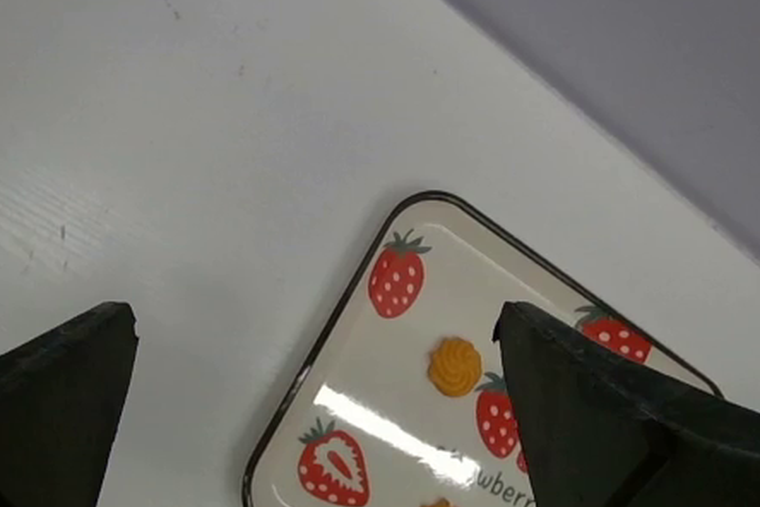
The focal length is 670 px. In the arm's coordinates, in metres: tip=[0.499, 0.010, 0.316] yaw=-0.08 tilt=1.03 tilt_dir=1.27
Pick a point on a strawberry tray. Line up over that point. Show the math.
Strawberry tray: pixel (389, 470)
Spot straight below the gripper: (173, 312)
Gap right in the image ≈ 0.148 m
Gap up in the image ≈ -0.111 m
Image right, in the arm's axes = (cos(yaw), sin(yaw)) = (cos(-0.08), sin(-0.08)) = (0.997, -0.080)
Image up, in the arm's axes = (-sin(yaw), cos(yaw)) = (0.080, 0.997)
Move = gap right * image right + gap up * image up = 0.148 * (0.997, -0.080) + (-0.111) * (0.080, 0.997) = (0.139, -0.123) m
New position = tip + move = (0.499, 0.010) + (0.139, -0.123) = (0.638, -0.113) m
Distance to move = sqrt(0.139^2 + (-0.123)^2) = 0.186 m
Lined up before moving (within 0.02 m)? 0.186 >= 0.02, so no
